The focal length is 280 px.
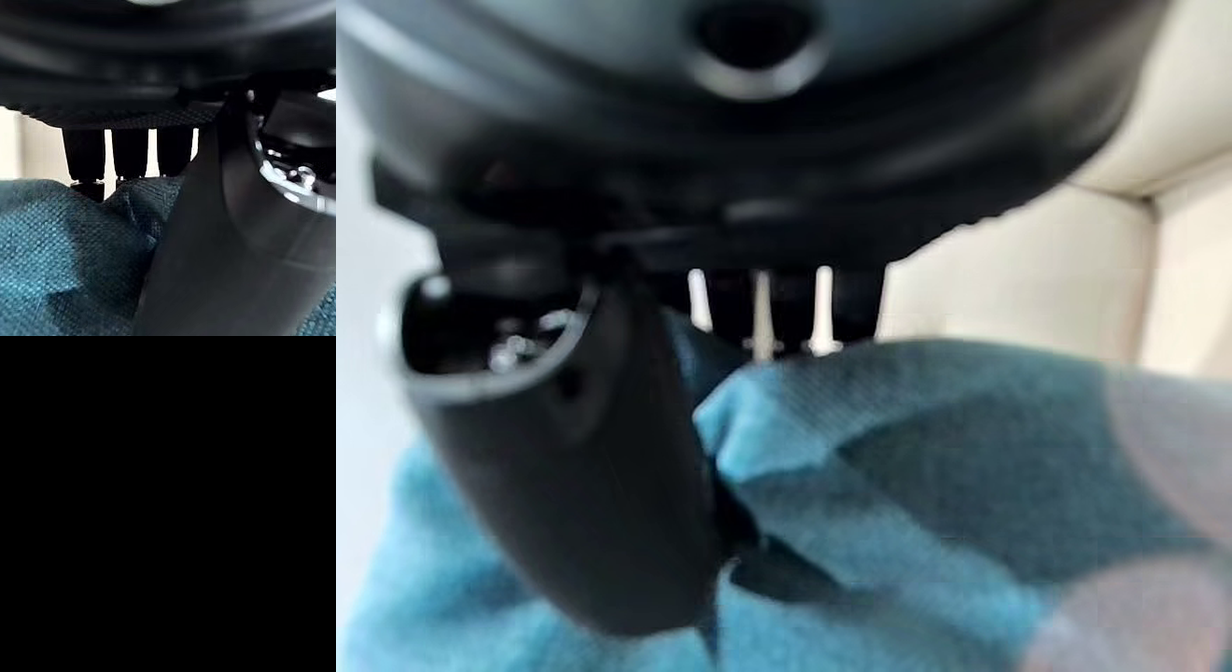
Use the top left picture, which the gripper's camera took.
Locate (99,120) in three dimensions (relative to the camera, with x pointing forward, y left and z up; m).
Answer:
(0.085, 0.021, 0.015)

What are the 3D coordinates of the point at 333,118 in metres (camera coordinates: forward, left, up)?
(0.064, -0.037, 0.011)

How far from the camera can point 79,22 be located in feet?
0.16

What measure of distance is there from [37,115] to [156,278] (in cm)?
6.0

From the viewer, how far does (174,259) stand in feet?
0.27

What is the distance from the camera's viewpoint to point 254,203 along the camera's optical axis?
64mm

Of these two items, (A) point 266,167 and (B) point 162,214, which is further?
(B) point 162,214

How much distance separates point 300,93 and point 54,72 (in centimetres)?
5.2

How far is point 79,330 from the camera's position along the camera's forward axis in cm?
9.1

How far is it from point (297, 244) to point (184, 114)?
0.04 metres

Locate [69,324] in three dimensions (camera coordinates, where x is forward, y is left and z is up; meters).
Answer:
(0.091, 0.031, -0.049)

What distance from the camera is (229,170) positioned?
6.6 cm

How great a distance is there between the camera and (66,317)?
0.298 feet

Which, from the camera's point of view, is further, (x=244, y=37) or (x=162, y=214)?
(x=162, y=214)

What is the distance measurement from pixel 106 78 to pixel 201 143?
2.9cm

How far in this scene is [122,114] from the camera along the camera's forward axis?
0.08 meters

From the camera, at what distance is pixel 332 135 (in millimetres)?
66

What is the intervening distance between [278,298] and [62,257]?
66 mm

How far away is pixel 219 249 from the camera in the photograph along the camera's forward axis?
7.2 centimetres

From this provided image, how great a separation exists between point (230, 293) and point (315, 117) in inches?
1.87
